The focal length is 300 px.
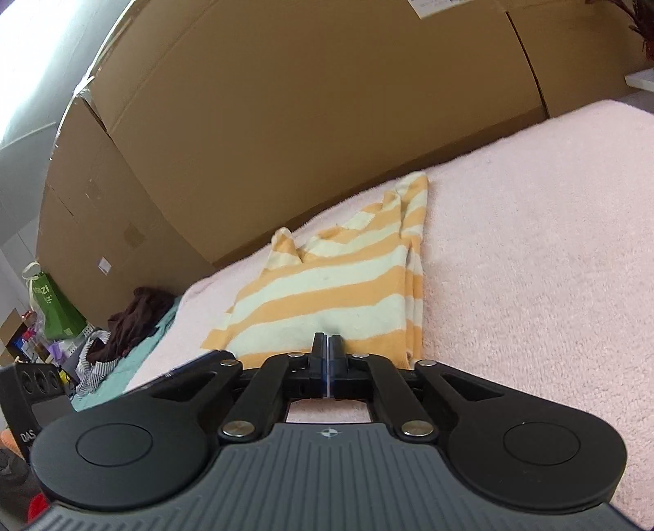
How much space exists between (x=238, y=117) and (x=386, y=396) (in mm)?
435

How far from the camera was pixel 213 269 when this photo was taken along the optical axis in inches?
23.47

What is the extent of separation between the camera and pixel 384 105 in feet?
1.16

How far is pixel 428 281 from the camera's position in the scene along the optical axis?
0.684 feet

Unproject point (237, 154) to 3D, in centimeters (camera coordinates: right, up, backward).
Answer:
(-13.9, 17.1, -43.3)

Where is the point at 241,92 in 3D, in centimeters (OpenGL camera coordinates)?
(-12.3, 24.8, -37.2)

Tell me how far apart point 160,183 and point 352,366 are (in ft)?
1.75

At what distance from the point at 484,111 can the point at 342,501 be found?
426 millimetres

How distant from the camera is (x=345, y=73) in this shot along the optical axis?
335mm

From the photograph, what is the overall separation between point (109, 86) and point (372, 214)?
527 mm

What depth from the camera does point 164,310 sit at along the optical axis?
0.64 m

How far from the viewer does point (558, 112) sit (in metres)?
0.28

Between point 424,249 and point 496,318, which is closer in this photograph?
point 496,318

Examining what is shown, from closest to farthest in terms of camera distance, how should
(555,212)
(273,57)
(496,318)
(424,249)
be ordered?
(496,318) → (555,212) → (424,249) → (273,57)

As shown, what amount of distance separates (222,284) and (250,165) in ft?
0.65

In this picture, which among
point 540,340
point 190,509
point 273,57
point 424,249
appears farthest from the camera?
point 273,57

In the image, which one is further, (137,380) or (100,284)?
(100,284)

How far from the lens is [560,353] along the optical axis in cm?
10.7

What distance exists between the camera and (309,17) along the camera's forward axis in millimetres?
291

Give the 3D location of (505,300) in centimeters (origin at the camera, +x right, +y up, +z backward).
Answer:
(10.3, -2.0, -15.5)

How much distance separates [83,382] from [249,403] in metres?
0.86

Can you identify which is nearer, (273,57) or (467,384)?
(467,384)

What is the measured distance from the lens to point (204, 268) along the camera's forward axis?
1.968 feet
